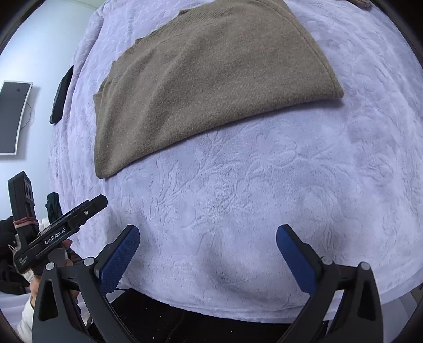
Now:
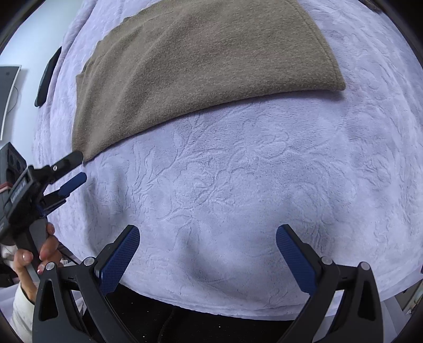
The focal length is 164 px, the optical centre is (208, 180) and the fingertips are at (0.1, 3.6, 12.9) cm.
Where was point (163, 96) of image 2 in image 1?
[183, 115]
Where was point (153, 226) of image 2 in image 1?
[178, 234]
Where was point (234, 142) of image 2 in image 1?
[250, 153]
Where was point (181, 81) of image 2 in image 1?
[199, 101]
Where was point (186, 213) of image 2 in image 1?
[209, 220]
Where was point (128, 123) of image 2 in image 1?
[152, 140]
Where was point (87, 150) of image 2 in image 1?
[110, 165]
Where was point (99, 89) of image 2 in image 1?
[119, 108]
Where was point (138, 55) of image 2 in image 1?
[156, 76]
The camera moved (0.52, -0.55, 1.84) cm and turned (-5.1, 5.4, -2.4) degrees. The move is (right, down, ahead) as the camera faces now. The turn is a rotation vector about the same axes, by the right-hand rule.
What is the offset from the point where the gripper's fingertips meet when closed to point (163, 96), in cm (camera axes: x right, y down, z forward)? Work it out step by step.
Match in image 1: (183, 115)
Lens distortion: too large to triangulate
Estimated depth ≈ 14.7 cm
Right of the camera ≈ -4.6 cm
Down from the camera ≈ -8.6 cm
From the fingertips = (right, down, depth) − fingertips = (-4.6, -8.6, 14.7) − (0.1, 3.6, 12.9) = (-4.7, -12.2, 1.8) cm
Would closing now pinch that exact spot? no
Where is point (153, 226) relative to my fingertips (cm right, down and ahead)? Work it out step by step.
Match in image 1: (178, 234)
Lens distortion: small
With the camera's turn undone = (178, 234) rotated by (5.1, -5.4, 2.4) degrees = (161, 218)
Parallax in x = 161 − 153 = 8 px, too small to triangulate
Estimated depth ≈ 17.8 cm
Right of the camera ≈ -6.5 cm
Down from the camera ≈ 5.3 cm
From the fingertips = (right, down, depth) − fingertips = (-6.5, 5.3, 17.8) − (0.1, 3.6, 12.9) = (-6.6, 1.7, 4.9) cm
Would closing now pinch that exact spot? no
